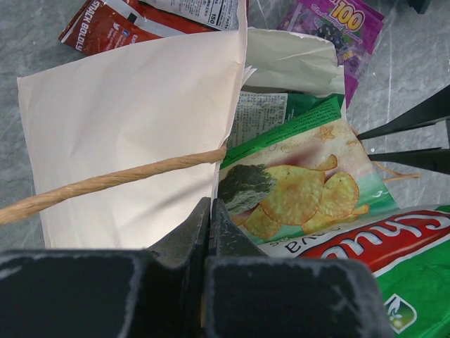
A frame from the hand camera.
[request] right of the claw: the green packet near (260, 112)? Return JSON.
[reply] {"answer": true}
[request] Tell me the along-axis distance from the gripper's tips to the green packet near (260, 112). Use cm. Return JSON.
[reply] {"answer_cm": 15.7}
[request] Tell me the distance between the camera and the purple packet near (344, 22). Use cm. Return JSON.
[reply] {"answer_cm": 39.4}
